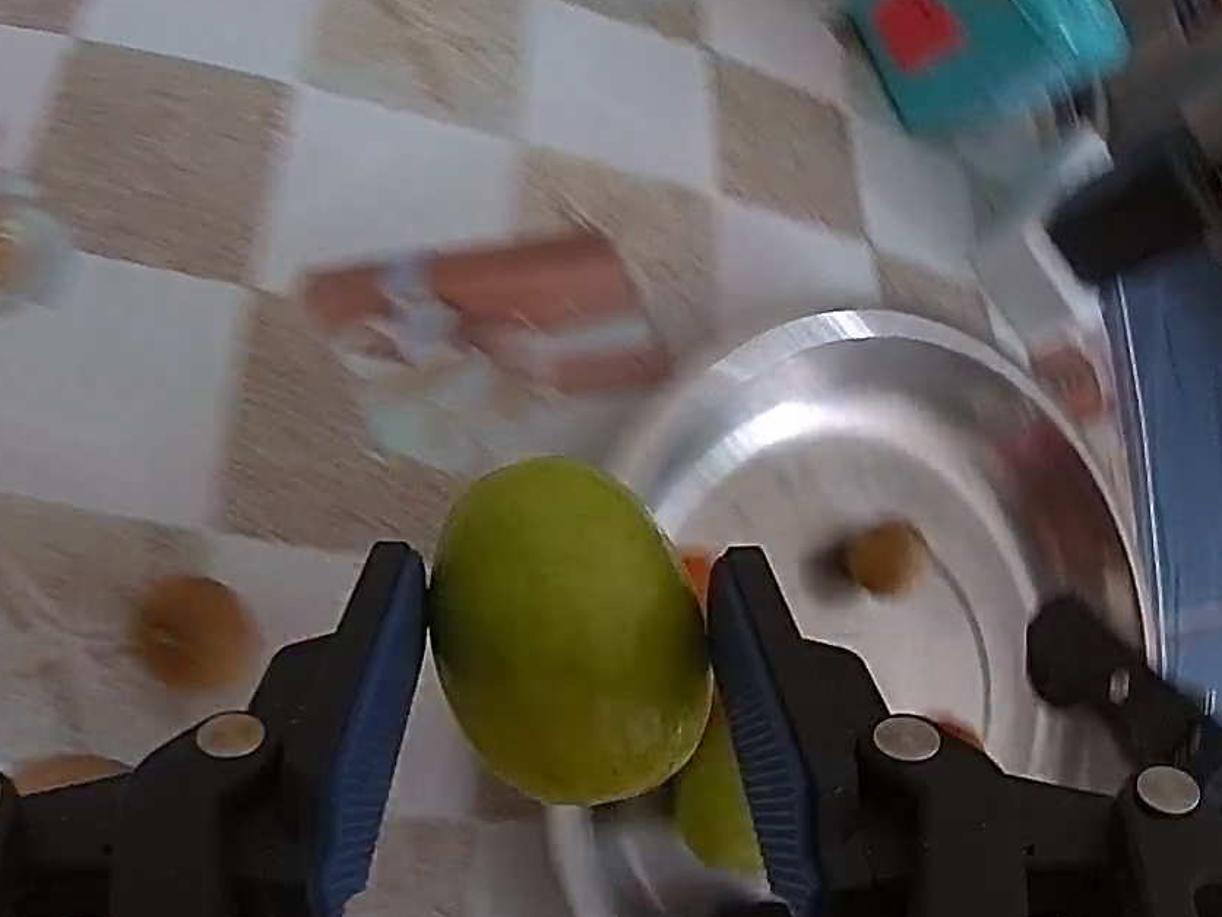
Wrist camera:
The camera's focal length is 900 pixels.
the green mango at pixel (x=572, y=632) physical width	4 cm
camera-to-checked worktop at pixel (x=133, y=3) distance	22 cm
depth of the small brown fruit at pixel (x=195, y=628)	16 cm
camera range to the green mango at pixel (x=572, y=632)	11 cm
